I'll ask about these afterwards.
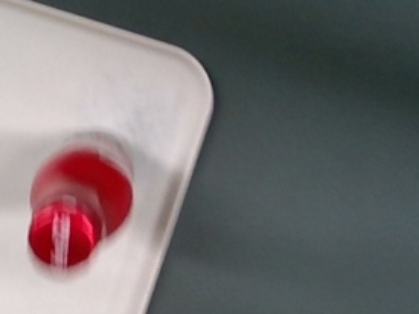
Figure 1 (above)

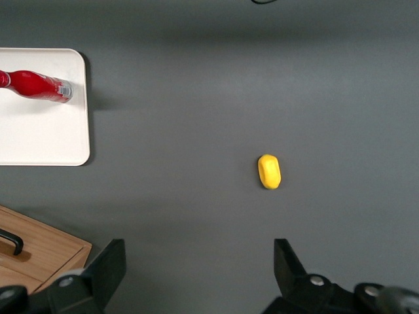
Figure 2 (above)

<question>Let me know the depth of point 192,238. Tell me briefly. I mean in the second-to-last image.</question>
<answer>Approximately 0.42 m.</answer>
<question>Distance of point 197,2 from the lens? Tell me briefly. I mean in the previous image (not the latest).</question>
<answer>0.39 m from the camera.</answer>
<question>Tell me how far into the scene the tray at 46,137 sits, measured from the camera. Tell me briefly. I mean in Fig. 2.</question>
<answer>0.59 m.</answer>
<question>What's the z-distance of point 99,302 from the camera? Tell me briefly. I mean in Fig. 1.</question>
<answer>Estimated at 0.41 m.</answer>
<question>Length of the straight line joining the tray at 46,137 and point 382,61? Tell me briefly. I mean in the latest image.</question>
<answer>~0.80 m</answer>
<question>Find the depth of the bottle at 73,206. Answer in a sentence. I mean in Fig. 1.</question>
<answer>I'd say 0.24 m.</answer>
